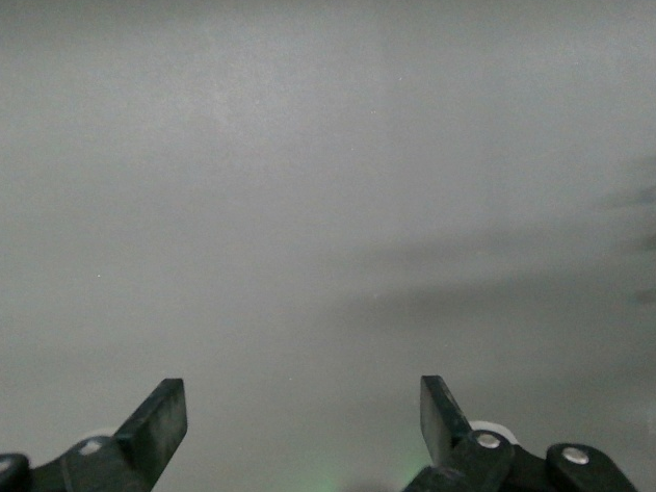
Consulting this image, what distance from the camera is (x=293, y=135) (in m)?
0.534

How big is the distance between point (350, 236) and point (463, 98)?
0.232m

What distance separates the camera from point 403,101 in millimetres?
522

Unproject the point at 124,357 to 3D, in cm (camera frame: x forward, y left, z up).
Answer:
(61.1, 31.1, -17.0)

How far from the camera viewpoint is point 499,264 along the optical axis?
568mm

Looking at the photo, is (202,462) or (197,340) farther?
(202,462)

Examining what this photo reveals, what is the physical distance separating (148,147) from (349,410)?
1.588 feet

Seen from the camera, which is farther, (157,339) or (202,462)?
(202,462)

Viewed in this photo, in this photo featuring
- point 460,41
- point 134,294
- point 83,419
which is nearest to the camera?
point 460,41

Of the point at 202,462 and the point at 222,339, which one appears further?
the point at 202,462

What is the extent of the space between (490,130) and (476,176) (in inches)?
2.40

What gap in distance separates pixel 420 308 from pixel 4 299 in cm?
61.4

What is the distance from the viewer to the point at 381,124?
529 millimetres

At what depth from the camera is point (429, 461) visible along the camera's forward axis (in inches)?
25.27

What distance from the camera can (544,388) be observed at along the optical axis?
0.609 m

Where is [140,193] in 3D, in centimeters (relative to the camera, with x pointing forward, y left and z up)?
(55.5, 25.8, 7.2)

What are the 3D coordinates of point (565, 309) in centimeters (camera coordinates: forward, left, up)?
(58.1, -34.6, -9.2)

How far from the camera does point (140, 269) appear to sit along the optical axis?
580 mm

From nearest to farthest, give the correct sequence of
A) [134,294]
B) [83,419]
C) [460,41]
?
1. [460,41]
2. [134,294]
3. [83,419]

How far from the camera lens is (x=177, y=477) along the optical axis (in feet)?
2.160

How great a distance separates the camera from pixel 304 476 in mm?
653

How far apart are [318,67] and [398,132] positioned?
0.132 meters

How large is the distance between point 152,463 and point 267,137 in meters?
0.464
